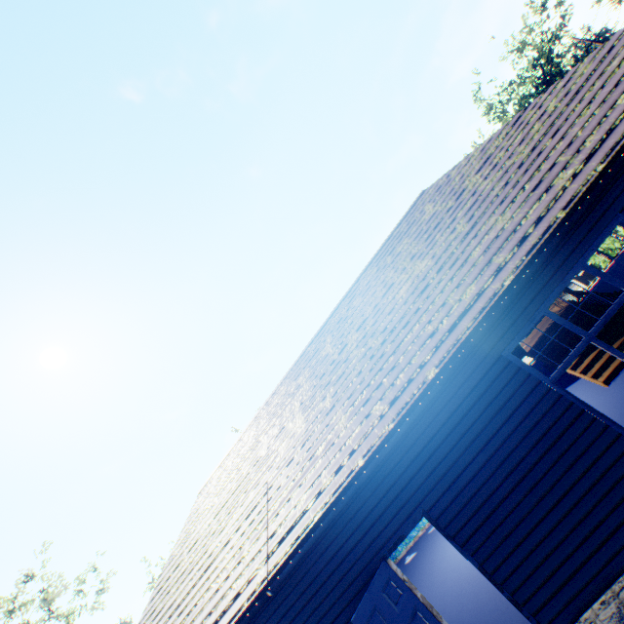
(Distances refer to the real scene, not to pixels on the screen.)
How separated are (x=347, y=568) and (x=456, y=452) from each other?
2.97 metres

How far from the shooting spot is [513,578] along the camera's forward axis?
4.80m

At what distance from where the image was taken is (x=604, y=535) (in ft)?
14.7

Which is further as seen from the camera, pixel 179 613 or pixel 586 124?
pixel 179 613

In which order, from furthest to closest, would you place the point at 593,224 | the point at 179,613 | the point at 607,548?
the point at 179,613 > the point at 593,224 > the point at 607,548

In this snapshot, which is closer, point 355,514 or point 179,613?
point 355,514

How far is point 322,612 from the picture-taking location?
19.0 ft

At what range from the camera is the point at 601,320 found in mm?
4891

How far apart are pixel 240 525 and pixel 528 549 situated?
6.64 meters

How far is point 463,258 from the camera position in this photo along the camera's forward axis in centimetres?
679

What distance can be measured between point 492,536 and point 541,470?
1.32 metres

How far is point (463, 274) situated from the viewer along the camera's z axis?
6.46 meters

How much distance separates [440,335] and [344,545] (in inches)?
170

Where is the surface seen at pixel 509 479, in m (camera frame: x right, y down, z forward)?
(3.18, 2.69, 5.02)

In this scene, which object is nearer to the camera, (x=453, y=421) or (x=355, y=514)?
(x=453, y=421)

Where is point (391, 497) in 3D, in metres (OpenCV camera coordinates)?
(1.44, 3.37, 5.66)

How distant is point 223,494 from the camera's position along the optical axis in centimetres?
1062

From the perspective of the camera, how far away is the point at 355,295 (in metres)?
11.1

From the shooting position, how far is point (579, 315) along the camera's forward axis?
35.3 ft

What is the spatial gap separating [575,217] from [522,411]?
3.19 metres

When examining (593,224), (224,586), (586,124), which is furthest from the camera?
(224,586)

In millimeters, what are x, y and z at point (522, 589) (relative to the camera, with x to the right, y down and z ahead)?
(3188, 4209, 4734)

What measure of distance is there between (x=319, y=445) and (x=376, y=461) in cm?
217
